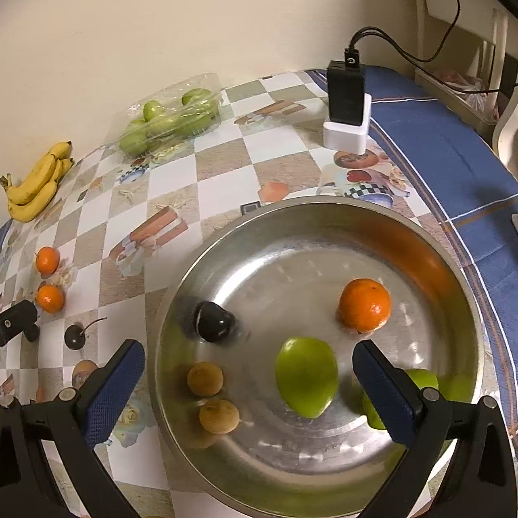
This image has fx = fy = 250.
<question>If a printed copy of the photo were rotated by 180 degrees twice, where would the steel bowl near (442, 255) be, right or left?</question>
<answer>right</answer>
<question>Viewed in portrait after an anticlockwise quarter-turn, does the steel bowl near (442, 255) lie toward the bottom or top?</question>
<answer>top</answer>
